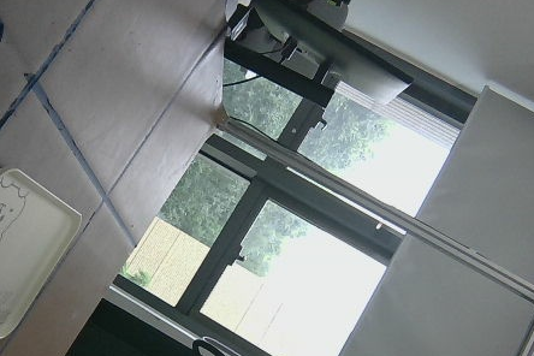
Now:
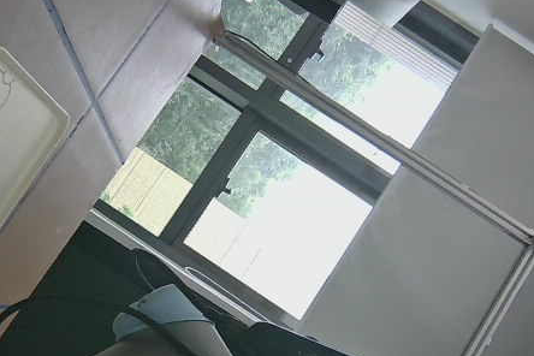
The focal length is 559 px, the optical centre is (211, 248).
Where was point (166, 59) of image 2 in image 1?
[172, 149]
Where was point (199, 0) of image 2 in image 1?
[200, 95]
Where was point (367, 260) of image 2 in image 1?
[385, 321]
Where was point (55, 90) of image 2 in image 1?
[68, 194]
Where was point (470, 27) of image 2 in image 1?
[467, 89]
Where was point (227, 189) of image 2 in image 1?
[241, 256]
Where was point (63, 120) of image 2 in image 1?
[75, 219]
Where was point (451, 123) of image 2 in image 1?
[457, 181]
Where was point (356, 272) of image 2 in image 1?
[375, 334]
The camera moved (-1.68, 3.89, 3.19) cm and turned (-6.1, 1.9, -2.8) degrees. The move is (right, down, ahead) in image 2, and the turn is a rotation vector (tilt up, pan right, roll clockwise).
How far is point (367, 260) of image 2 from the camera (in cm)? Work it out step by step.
In image 1: (385, 321)
Lens distortion: small
Corrected for the turn = (385, 321) rotated by (6.1, -1.9, 2.8) degrees = (361, 268)
Shift in y = 268 − 260 = 8 px, too small to triangulate
Depth by eye ≈ 247.5 cm
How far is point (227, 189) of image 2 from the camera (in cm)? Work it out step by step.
In image 1: (241, 256)
Lens distortion: small
Corrected for the turn = (241, 256) rotated by (6.1, -1.9, 2.8) degrees = (224, 197)
Shift in y = 197 − 189 = 8 px, too small to triangulate
Depth by eye ≈ 278.6 cm
